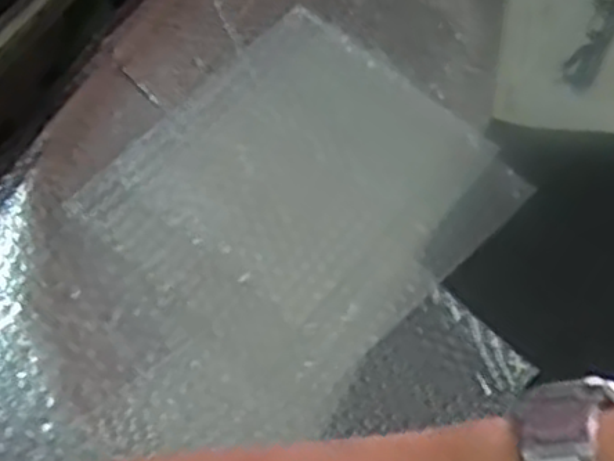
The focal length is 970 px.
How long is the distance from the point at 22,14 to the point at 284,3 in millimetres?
274

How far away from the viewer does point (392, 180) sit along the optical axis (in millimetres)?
791

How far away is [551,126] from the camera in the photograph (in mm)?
871

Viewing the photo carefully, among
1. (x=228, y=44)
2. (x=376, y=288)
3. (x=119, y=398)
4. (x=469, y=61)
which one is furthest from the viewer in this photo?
(x=469, y=61)

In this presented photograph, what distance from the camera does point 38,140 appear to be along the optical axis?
739mm

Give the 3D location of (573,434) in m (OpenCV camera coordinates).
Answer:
(0.072, 0.055, 0.266)

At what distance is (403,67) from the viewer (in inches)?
34.24

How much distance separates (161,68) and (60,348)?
0.26 meters

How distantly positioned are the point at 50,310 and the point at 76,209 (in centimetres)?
8.5

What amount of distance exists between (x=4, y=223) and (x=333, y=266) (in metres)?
0.25

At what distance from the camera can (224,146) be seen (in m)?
0.77

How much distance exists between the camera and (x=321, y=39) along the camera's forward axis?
2.780ft

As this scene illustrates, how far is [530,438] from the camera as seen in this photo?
10.61 inches

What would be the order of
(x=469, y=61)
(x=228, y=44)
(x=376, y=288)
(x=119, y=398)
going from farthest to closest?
1. (x=469, y=61)
2. (x=228, y=44)
3. (x=376, y=288)
4. (x=119, y=398)

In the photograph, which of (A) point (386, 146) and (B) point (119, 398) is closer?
(B) point (119, 398)

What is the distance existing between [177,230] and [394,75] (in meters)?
0.26

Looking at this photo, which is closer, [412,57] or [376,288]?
[376,288]

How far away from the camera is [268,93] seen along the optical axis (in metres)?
0.81

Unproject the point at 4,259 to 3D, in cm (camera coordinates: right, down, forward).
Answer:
(-21.4, 2.1, 67.1)

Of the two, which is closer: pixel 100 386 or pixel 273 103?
pixel 100 386

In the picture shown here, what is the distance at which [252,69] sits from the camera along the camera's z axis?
32.35 inches

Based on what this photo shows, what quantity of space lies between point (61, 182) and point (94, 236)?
49 mm

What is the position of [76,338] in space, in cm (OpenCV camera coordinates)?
(-16.4, 7.7, 68.1)
